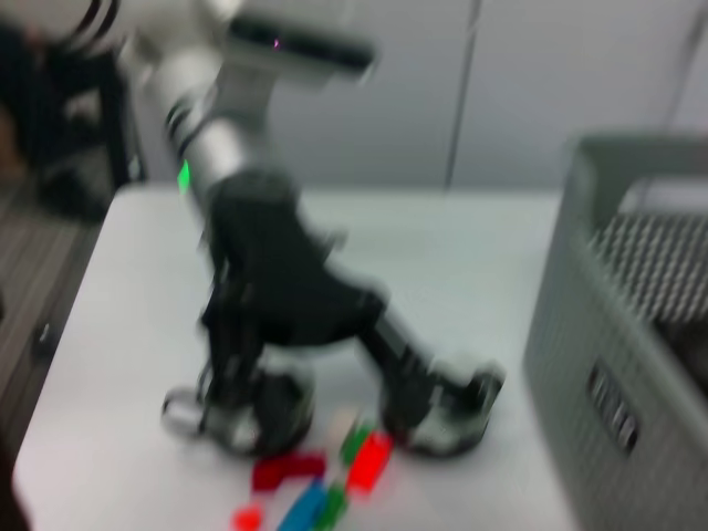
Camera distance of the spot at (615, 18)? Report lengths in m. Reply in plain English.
Looks like 0.754 meters.

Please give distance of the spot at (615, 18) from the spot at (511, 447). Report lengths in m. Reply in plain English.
About 0.528 meters, straight-line.

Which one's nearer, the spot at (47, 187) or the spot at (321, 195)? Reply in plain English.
The spot at (321, 195) is closer.

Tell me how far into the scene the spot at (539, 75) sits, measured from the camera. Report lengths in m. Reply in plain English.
It's roughly 0.803 meters from the lens.

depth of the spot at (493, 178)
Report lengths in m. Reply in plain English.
The camera is 0.889 meters from the spot at (493, 178).

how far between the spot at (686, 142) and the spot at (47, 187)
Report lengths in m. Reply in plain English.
1.974 meters or so.

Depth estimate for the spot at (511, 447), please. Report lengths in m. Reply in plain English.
Somewhere near 0.464 meters.

